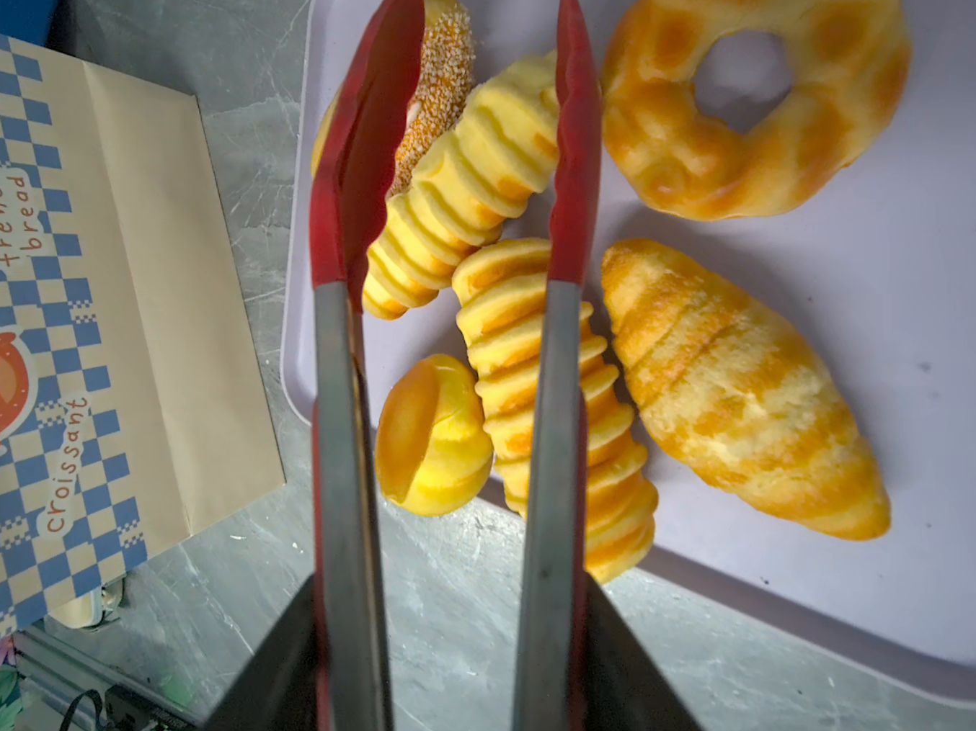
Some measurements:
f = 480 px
1. How far does the TCP still need to travel forward to reach the level of the tray at [957, 351]? Report lengths in m. A rough figure will do. Return JSON.
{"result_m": 0.09}
2. Relative to the hand, does the tray at [957, 351] fall on the left or right? Return JSON.
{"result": "right"}
